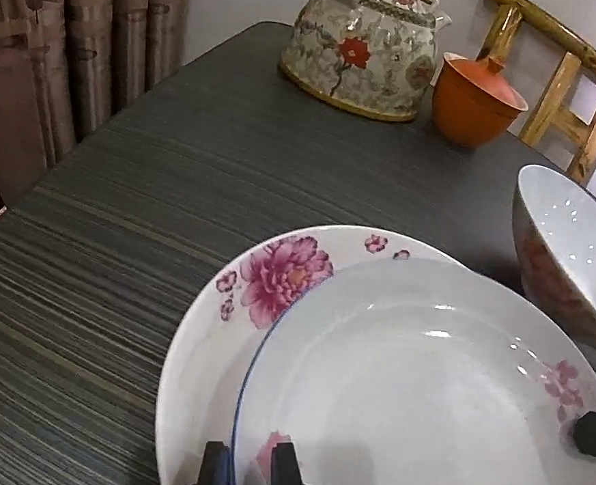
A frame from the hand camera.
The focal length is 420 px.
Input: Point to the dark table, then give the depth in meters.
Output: (51, 314), 0.156 meters
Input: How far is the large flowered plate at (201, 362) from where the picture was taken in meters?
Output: By my estimate, the large flowered plate at (201, 362) is 0.134 meters from the camera.
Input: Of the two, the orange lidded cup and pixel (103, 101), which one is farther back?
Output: Of the orange lidded cup and pixel (103, 101), the one farther from the camera is pixel (103, 101).
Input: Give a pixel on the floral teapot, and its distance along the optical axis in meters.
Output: (358, 54), 0.309 meters
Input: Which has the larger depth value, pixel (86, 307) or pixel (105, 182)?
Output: Of the two, pixel (86, 307) and pixel (105, 182), the farther is pixel (105, 182).
